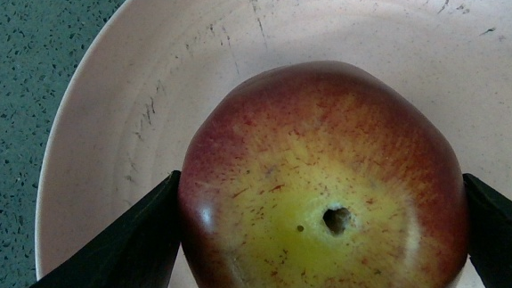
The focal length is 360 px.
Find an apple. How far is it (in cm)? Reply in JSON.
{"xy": [323, 203], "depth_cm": 7.3}
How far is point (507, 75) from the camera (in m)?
0.146
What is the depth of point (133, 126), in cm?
15.0
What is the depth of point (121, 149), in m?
0.147
